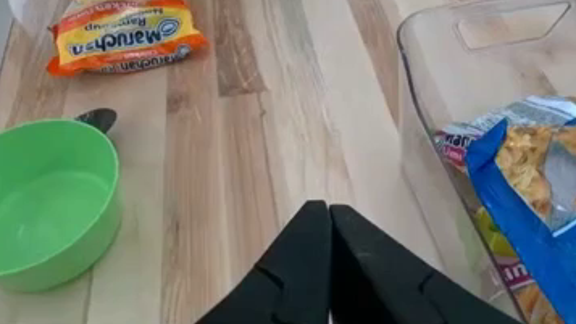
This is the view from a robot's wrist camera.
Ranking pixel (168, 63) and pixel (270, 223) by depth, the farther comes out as pixel (168, 63).
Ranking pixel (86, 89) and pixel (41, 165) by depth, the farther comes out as pixel (86, 89).
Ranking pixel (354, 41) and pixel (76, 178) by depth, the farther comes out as pixel (354, 41).
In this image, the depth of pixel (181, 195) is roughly 0.368 m.
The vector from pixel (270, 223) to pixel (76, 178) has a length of 0.144 m.
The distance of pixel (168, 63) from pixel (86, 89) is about 0.074 m.
